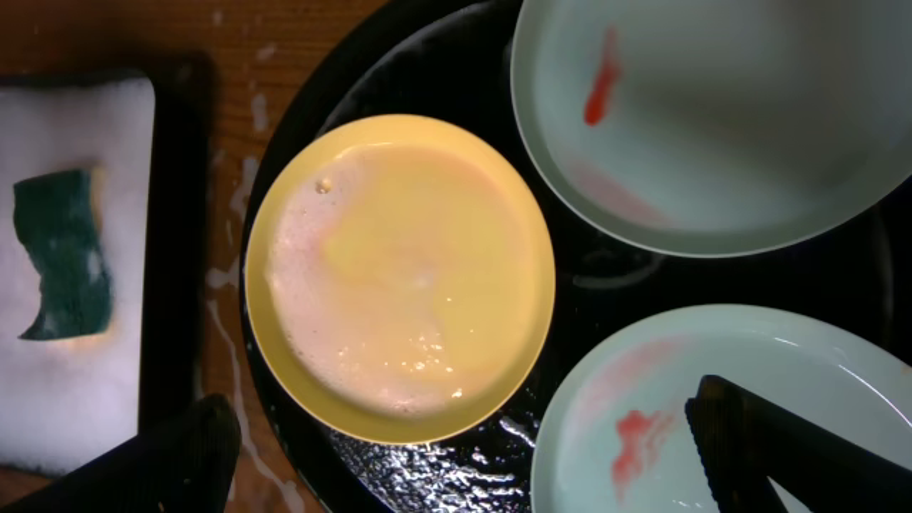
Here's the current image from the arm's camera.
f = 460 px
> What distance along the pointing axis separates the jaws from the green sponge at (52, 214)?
About 8.7 in.
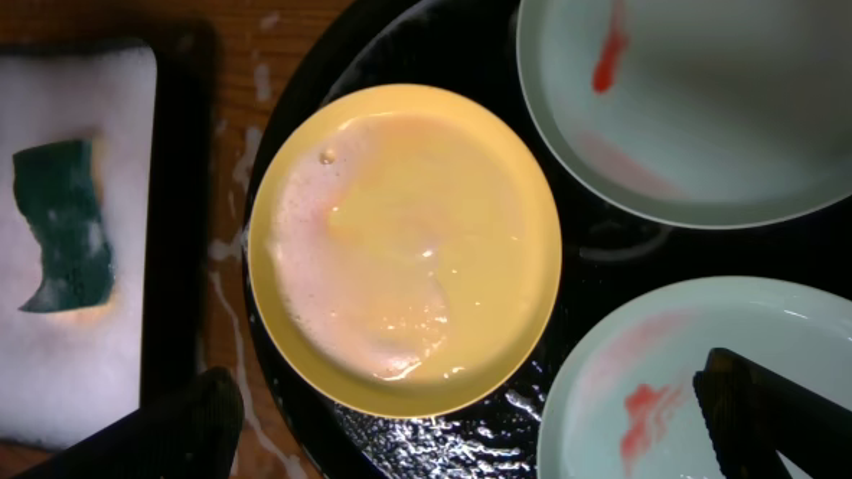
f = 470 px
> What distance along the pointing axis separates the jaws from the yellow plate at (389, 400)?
About 5.1 in.
